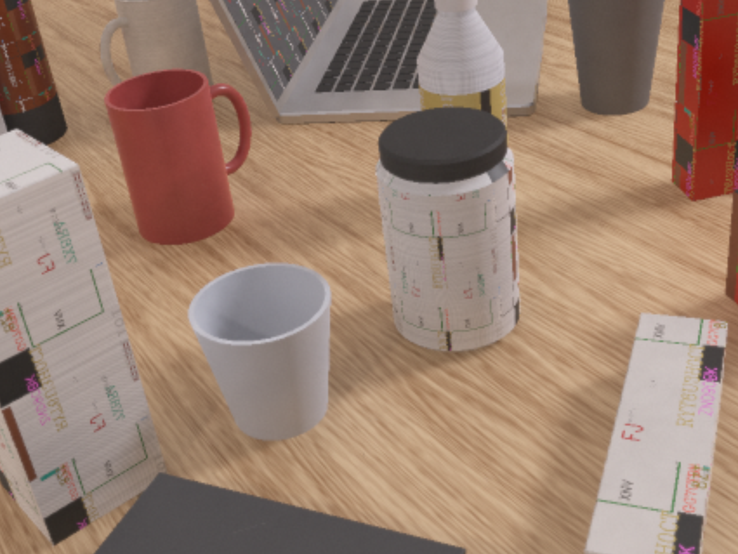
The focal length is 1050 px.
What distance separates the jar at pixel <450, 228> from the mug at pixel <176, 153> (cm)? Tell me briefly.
It's about 26.4 centimetres.
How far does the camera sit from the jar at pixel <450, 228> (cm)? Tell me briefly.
It's roughly 60.6 centimetres from the lens.
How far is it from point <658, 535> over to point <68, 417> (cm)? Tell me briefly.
29.2 centimetres
